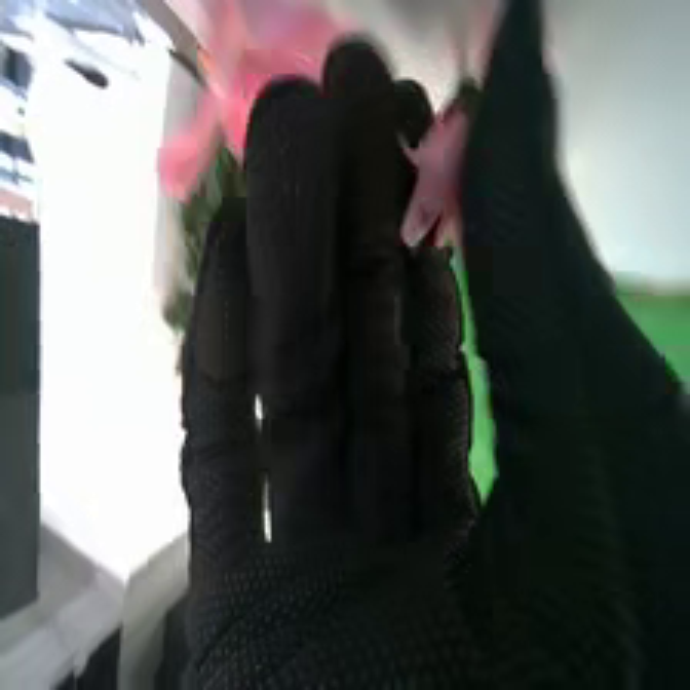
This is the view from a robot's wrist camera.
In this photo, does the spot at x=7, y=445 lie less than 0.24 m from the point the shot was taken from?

No

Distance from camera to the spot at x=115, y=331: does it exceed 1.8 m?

Yes

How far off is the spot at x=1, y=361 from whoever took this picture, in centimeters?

51.5 cm

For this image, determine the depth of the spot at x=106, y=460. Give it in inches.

108.0 in

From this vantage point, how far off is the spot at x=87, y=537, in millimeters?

2861 mm

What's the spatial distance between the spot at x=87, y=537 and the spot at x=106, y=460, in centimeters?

46.5 cm

